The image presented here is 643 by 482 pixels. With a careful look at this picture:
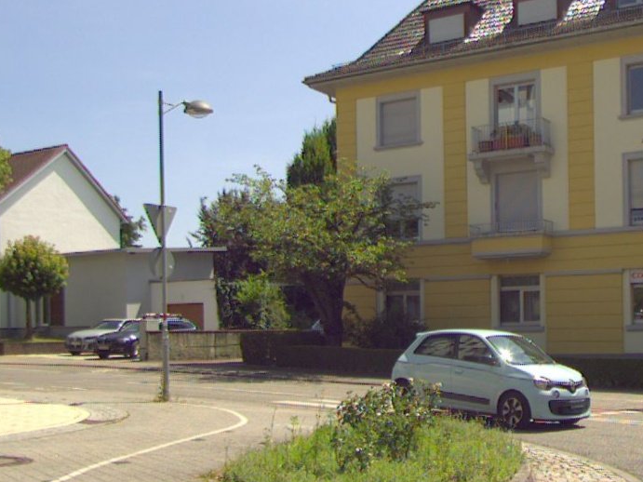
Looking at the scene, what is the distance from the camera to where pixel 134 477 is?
807cm

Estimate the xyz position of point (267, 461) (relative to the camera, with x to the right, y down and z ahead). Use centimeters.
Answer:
(-45, 178, 761)

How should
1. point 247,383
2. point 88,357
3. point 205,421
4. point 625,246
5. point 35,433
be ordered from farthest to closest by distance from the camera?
point 88,357, point 625,246, point 247,383, point 205,421, point 35,433

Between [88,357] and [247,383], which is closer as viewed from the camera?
[247,383]

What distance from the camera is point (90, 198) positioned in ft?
169

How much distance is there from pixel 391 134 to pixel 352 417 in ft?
85.9

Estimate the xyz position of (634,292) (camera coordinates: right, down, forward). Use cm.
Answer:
(1181, 186, 3396)

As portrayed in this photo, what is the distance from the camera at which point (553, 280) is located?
99.5 ft

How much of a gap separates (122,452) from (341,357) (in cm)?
1859

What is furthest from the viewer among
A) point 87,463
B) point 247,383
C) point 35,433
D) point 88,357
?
point 88,357

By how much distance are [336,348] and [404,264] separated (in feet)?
21.3

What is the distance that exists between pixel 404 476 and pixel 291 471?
932 mm

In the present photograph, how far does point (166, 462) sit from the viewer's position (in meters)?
8.98

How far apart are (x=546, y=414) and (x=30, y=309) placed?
1386 inches

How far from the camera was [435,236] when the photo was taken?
3280 cm

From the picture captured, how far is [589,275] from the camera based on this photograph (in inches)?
1168

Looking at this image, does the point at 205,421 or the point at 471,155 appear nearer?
the point at 205,421

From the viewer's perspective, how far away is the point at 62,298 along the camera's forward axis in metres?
44.4

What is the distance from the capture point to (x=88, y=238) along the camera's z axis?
5111 centimetres

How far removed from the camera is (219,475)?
310 inches

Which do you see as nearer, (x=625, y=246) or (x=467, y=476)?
(x=467, y=476)

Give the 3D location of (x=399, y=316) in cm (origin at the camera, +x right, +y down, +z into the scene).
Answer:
(257, 238, 2988)

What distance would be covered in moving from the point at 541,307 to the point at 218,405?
694 inches
